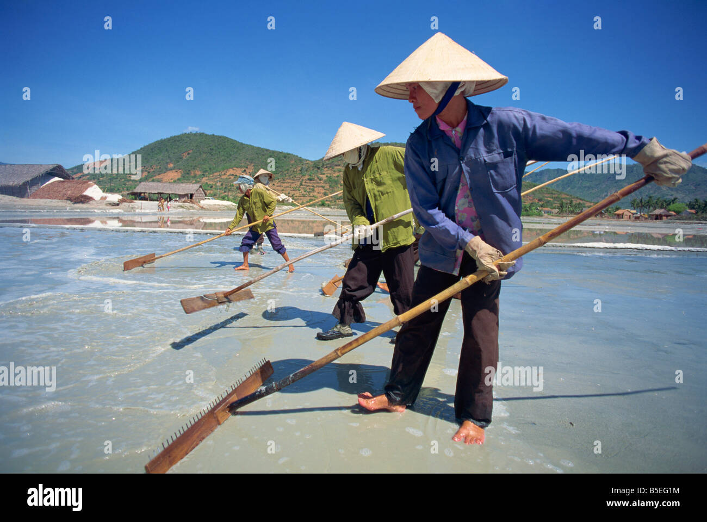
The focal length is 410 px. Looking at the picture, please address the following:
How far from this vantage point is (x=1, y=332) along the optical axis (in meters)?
3.18

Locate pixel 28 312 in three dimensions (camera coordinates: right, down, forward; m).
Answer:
(-2.95, 0.47, 3.69)

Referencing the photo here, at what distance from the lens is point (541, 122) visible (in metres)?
1.78

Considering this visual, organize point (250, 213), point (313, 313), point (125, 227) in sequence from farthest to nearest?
point (125, 227) > point (250, 213) > point (313, 313)

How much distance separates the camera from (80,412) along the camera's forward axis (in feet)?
6.81

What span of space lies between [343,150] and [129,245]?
8002 mm

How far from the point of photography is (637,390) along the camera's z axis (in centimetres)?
242

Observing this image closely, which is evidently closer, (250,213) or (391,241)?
(391,241)

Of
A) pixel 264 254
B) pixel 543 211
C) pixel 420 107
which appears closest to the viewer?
pixel 420 107

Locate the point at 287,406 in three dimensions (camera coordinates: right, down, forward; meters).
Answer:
(-0.36, 0.79, 2.21)

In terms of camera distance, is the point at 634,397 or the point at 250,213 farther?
the point at 250,213

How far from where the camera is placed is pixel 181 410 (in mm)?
2123

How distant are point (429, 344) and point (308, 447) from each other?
0.78m

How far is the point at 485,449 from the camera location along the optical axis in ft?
5.98

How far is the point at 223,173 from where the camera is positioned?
253 ft

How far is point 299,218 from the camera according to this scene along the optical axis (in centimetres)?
2552

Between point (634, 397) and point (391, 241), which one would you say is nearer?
point (634, 397)

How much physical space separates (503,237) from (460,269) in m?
0.27

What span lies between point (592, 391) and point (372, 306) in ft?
8.13

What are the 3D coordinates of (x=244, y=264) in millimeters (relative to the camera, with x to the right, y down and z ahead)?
(-1837, 60, 6844)

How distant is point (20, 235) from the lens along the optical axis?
32.9 ft

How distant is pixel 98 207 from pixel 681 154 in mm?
37159

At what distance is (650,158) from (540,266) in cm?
640
